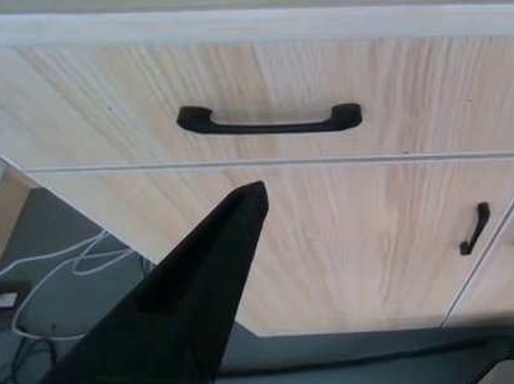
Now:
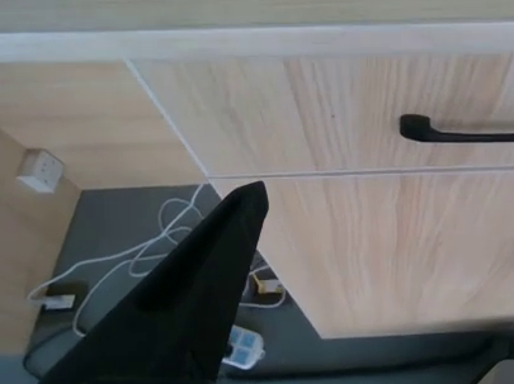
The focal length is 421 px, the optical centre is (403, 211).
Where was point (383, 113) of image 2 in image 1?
[160, 105]
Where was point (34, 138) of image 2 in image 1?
out of view
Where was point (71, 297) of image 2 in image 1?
[13, 295]
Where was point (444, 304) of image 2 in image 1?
[361, 302]
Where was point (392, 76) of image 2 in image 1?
[142, 67]
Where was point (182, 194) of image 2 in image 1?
hidden
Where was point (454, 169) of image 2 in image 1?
[274, 162]
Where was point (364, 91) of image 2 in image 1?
[124, 83]
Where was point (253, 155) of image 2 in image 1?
[54, 147]
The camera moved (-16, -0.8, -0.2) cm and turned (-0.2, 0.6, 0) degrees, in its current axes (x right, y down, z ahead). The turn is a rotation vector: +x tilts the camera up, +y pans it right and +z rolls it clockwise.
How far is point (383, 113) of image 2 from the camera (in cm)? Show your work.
Match in image 1: (160, 105)
Lens distortion: small
With the camera's turn undone = (160, 105) rotated by (0.2, -0.6, 0) degrees = (154, 103)
Disparity in x = 154 - 383 = -229 px
Pixels from centre = 154 - 403 = -249 px
Depth = (focal length × move right - pixels from centre × move ahead) / disparity = (421 × (-16) - (-249) × (-0.2)) / (-229) = (-6736 - 49.8) / (-229) = -6785.8 / (-229) = 29.6 cm
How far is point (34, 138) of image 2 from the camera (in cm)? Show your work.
Match in image 1: out of view, so can't triangulate
Depth ≈ 94.5 cm
